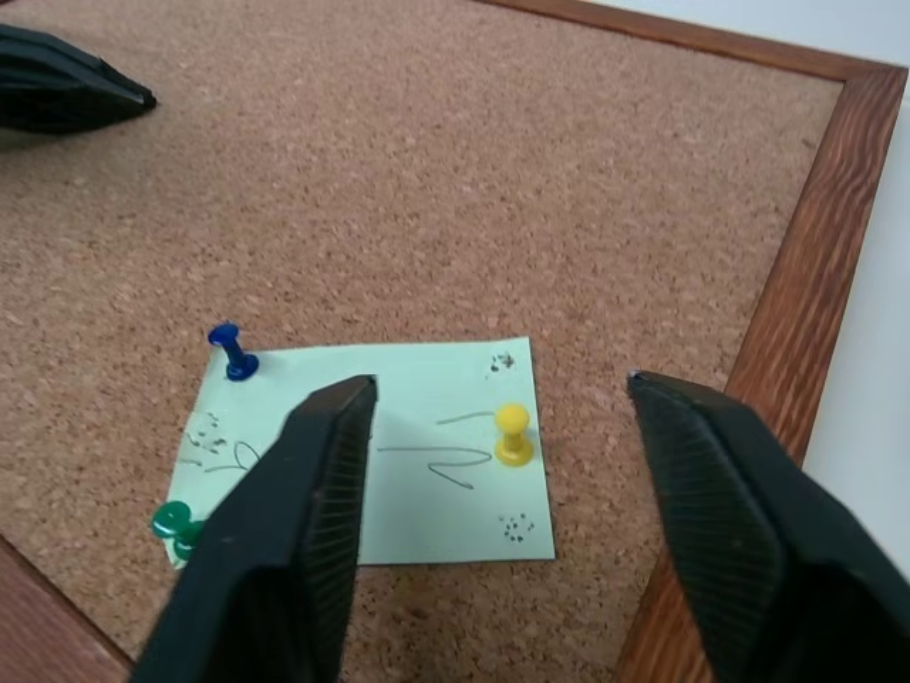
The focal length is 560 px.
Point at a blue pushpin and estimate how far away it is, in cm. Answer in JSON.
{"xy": [231, 353], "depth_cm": 12.5}
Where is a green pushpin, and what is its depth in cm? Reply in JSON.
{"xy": [172, 524], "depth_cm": 9.7}
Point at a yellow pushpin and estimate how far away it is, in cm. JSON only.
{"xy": [509, 434], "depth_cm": 10.9}
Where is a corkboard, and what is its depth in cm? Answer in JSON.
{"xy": [469, 184], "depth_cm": 17.0}
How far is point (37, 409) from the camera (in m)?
0.125
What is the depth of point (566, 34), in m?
0.230
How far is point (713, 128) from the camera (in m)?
0.185
